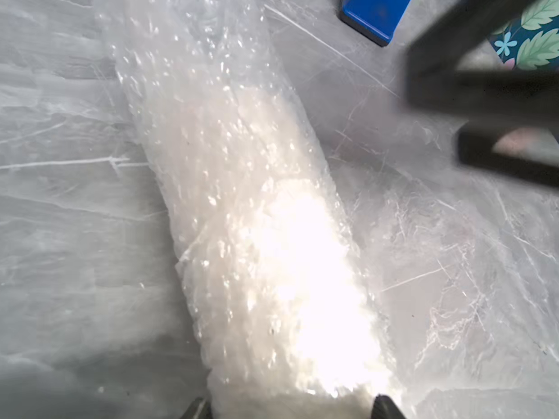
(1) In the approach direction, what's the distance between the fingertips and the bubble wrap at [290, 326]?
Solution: 12 millimetres
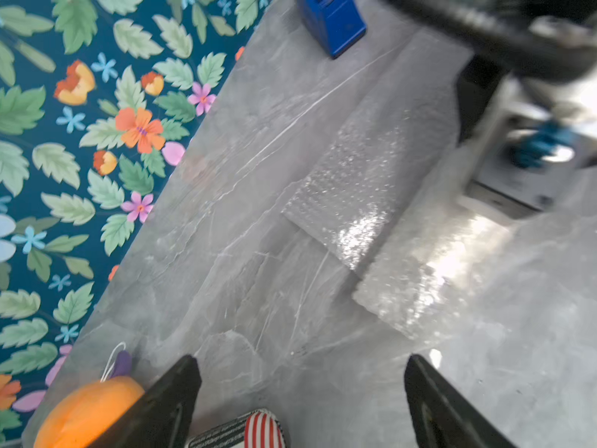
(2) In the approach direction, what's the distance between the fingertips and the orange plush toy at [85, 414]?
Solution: 86 millimetres
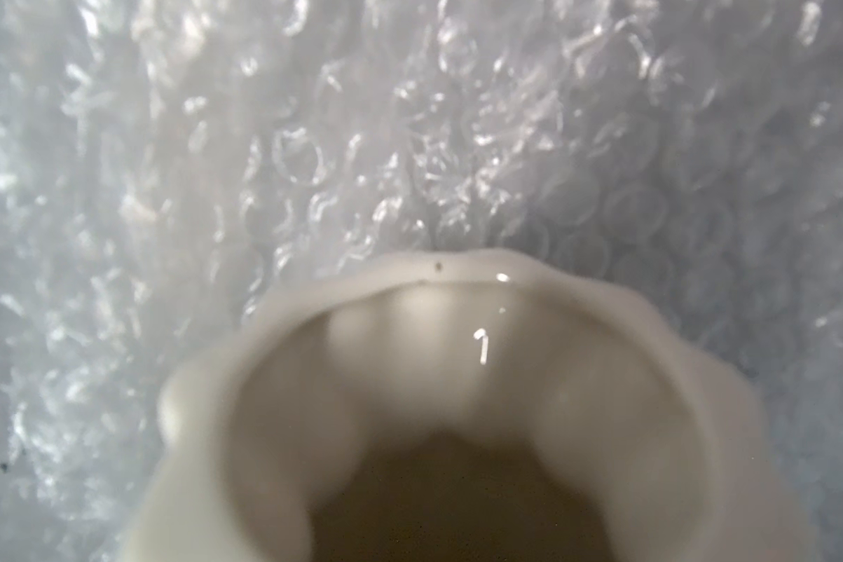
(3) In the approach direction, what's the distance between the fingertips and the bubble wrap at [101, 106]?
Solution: 17 millimetres
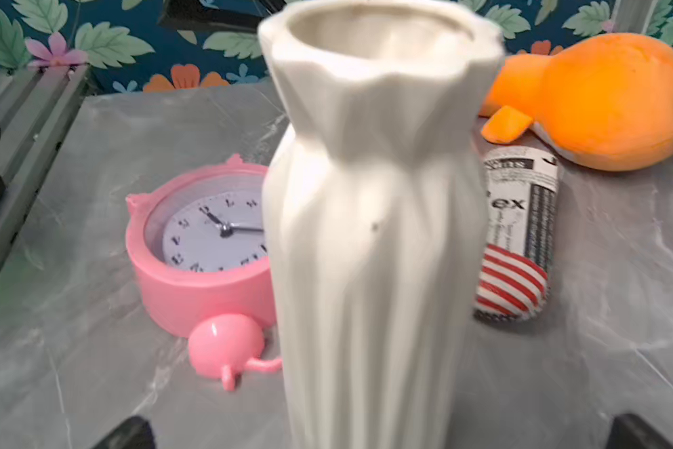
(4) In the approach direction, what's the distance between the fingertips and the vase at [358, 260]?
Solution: 23 millimetres
